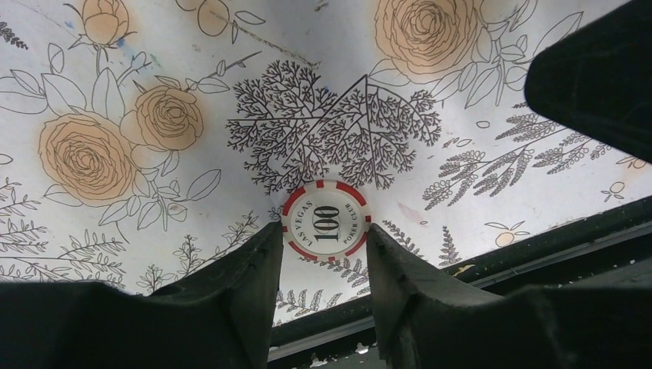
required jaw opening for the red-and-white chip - 4.0 cm
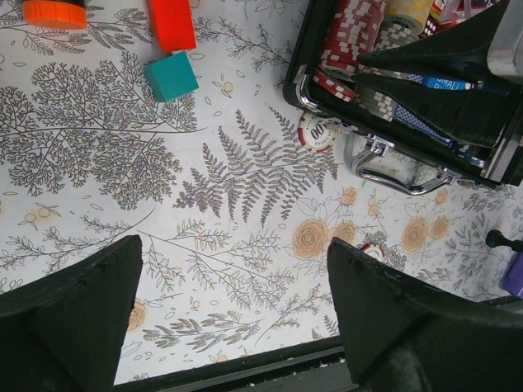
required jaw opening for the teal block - 2.9 cm
